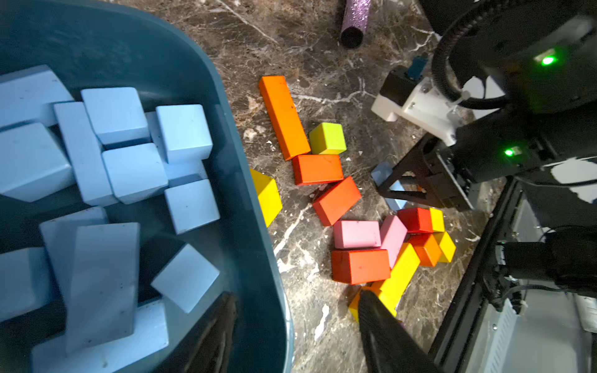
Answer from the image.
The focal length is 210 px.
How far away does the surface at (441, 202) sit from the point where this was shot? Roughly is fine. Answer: approx. 22cm
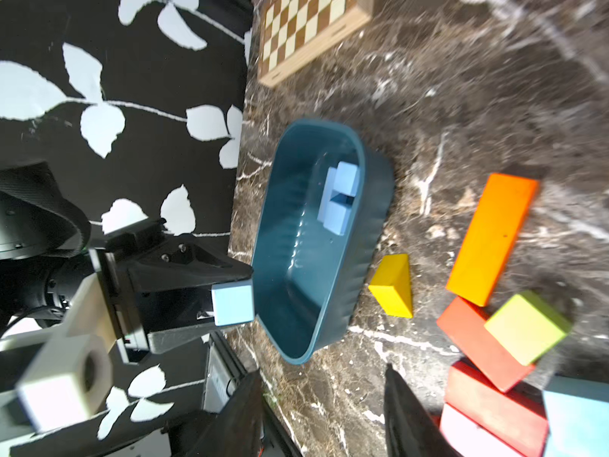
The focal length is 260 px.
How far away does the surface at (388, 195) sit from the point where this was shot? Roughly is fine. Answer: approx. 25cm
